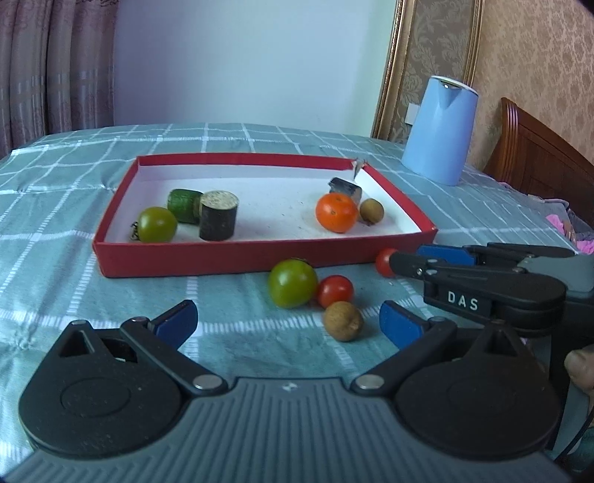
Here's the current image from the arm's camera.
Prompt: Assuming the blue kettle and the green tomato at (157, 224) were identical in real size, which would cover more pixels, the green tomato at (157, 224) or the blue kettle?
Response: the green tomato

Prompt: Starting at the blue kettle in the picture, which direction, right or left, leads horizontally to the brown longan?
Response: left

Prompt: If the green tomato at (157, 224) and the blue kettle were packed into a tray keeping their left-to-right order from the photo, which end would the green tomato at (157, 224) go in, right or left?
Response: left

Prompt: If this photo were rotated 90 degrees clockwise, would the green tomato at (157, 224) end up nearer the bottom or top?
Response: top

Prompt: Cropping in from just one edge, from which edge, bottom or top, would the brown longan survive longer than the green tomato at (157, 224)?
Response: top

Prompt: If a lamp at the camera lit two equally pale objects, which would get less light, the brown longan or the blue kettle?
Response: the blue kettle

